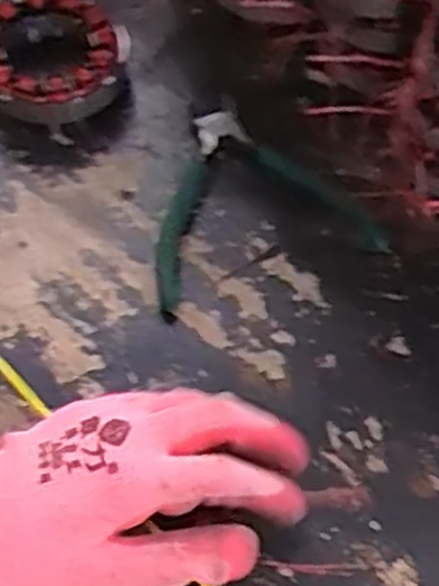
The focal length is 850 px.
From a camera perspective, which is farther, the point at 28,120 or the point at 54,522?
the point at 28,120

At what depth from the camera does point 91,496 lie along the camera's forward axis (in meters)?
0.336

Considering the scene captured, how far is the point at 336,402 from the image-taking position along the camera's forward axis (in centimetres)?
44.4

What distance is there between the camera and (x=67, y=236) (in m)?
0.506

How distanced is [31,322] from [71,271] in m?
0.038

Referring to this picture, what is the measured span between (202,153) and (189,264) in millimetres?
81

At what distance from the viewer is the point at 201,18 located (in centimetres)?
59.1

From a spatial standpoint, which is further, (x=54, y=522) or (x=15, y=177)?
(x=15, y=177)

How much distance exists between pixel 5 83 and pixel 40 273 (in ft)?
0.398

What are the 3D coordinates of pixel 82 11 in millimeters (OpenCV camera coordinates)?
(-82, -172, 564)

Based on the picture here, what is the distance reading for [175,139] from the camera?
54.7cm

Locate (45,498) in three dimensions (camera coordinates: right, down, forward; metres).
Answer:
(-0.068, 0.082, 0.338)

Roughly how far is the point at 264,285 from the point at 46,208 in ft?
0.449

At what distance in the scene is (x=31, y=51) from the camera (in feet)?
1.984

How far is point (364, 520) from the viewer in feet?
1.333

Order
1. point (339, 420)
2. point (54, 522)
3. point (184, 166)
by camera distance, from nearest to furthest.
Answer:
point (54, 522) < point (339, 420) < point (184, 166)

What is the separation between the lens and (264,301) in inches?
18.87

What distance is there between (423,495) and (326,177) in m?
0.212

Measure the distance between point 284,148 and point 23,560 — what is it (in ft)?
1.000

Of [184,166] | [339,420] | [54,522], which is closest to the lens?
[54,522]

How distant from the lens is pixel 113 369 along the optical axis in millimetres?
461

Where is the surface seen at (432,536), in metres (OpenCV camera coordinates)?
(0.105, 0.120, 0.401)
